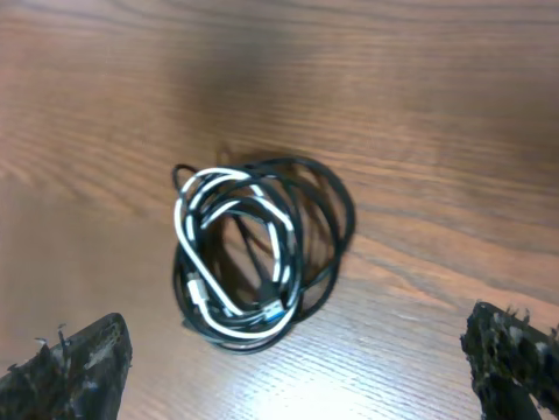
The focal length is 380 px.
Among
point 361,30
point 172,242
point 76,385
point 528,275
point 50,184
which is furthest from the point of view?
point 50,184

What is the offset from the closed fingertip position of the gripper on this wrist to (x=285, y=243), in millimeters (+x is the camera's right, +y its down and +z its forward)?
(3, -12, 166)

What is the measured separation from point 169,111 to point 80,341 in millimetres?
325

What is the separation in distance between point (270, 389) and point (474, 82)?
261 mm

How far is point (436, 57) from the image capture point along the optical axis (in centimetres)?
27.0

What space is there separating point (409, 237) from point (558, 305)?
9.2 cm

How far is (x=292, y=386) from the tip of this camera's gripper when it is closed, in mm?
197

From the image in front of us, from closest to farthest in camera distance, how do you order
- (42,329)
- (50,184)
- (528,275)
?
(528,275), (42,329), (50,184)

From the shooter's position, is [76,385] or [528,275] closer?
[76,385]

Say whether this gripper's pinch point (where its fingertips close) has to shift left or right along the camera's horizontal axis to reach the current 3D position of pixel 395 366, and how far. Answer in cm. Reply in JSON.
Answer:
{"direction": "right", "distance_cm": 7.4}

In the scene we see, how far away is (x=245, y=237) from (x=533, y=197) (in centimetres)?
20.3

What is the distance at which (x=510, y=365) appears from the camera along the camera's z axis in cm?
7.5

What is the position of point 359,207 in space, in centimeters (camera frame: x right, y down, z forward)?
(5.8, -0.2, 27.4)

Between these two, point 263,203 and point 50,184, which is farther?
point 50,184

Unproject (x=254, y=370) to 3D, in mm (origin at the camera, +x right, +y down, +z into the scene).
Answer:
(-19, 120, 284)

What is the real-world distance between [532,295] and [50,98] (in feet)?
1.706

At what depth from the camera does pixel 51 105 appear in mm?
452

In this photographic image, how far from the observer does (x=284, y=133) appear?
31.1 cm

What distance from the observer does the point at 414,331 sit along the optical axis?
0.243m

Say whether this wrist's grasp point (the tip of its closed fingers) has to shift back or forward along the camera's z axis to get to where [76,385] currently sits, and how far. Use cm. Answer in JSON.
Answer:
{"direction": "back", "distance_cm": 1.9}

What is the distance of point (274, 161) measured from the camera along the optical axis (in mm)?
307

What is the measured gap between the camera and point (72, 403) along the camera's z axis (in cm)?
7.8

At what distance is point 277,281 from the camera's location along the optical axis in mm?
259

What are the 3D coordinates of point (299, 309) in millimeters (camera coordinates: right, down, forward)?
(15, 72, 274)

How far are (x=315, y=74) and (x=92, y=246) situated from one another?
0.270 metres

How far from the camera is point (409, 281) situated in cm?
25.0

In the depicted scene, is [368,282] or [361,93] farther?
[361,93]
